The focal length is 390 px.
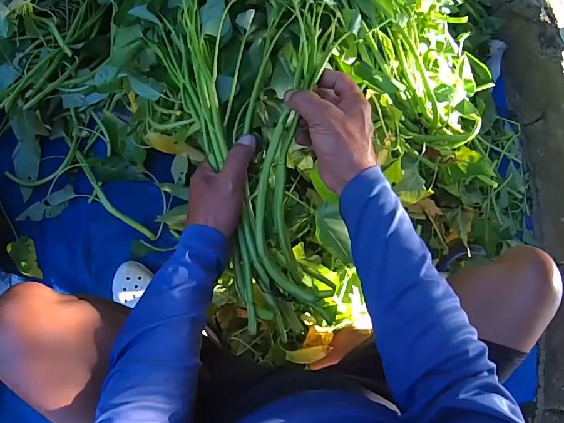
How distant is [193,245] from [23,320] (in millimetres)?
198

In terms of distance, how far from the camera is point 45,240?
718mm

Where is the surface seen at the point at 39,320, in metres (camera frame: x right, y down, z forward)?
(-0.242, 0.098, 0.317)

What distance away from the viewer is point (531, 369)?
87.0 centimetres

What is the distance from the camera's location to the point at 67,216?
2.432ft

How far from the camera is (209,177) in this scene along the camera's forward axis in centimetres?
44.0

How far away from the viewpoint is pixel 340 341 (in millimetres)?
671

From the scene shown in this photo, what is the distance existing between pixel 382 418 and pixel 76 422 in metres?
0.324

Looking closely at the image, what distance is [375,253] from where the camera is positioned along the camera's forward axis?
37.9cm

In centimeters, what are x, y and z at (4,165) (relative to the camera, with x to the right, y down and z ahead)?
(-63.4, -13.8, 72.4)

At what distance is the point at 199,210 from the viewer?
1.382ft

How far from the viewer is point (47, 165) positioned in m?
0.748

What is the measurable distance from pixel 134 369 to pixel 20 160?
0.651 m

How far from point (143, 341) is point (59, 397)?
112mm

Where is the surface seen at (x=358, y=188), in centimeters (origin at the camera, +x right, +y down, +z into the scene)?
(7.7, -2.4, 38.8)

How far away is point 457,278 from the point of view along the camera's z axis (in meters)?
0.544
